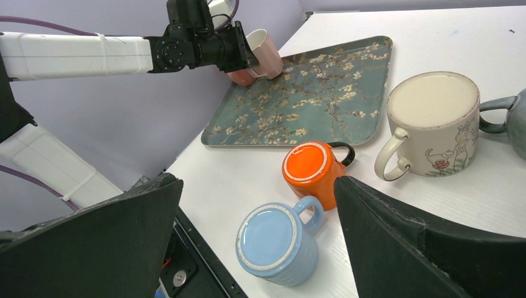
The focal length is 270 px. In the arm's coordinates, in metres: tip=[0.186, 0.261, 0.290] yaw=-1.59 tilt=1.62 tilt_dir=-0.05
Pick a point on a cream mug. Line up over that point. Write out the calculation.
Cream mug: at (434, 117)
Spot straight below the gripper: below the picture
Error right in the picture ~ 0.141 m
Error up in the picture ~ 0.153 m
Picture right, in the arm's axes = (cos(yaw), sin(yaw)) = (cos(-1.59), sin(-1.59)) = (-0.019, -1.000)
Picture up, in the arm's axes = (-sin(yaw), cos(yaw)) = (1.000, -0.019)
Move = error right * picture right + error up * picture up = 0.141 * (-0.019, -1.000) + 0.153 * (1.000, -0.019) = (0.150, -0.144) m
Target = tip + move = (0.186, 0.261) + (0.150, -0.144) = (0.336, 0.117) m
Distance to move = sqrt(0.150**2 + (-0.144)**2) = 0.208 m
Lined up to begin with (within 0.02 m)? 0.208 >= 0.02, so no
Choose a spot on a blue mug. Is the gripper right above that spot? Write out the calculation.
Blue mug: at (276, 242)
Spot straight below the gripper: below the picture
Error right in the picture ~ -0.086 m
Error up in the picture ~ 0.059 m
Picture right, in the arm's axes = (cos(yaw), sin(yaw)) = (cos(-1.59), sin(-1.59)) = (-0.019, -1.000)
Picture up, in the arm's axes = (-sin(yaw), cos(yaw)) = (1.000, -0.019)
Move = error right * picture right + error up * picture up = -0.086 * (-0.019, -1.000) + 0.059 * (1.000, -0.019) = (0.061, 0.085) m
Target = tip + move = (0.186, 0.261) + (0.061, 0.085) = (0.247, 0.346) m
Distance to move = sqrt(0.061**2 + 0.085**2) = 0.105 m
Lined up (within 0.02 m)? 0.105 >= 0.02, so no
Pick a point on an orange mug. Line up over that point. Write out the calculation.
Orange mug: at (313, 167)
Spot straight below the gripper: below the picture
Error right in the picture ~ -0.020 m
Error up in the picture ~ 0.157 m
Picture right, in the arm's axes = (cos(yaw), sin(yaw)) = (cos(-1.59), sin(-1.59)) = (-0.019, -1.000)
Picture up, in the arm's axes = (-sin(yaw), cos(yaw)) = (1.000, -0.019)
Move = error right * picture right + error up * picture up = -0.020 * (-0.019, -1.000) + 0.157 * (1.000, -0.019) = (0.157, 0.017) m
Target = tip + move = (0.186, 0.261) + (0.157, 0.017) = (0.343, 0.278) m
Distance to move = sqrt(0.157**2 + 0.017**2) = 0.158 m
Lined up to begin with (within 0.02 m)? 0.158 >= 0.02, so no
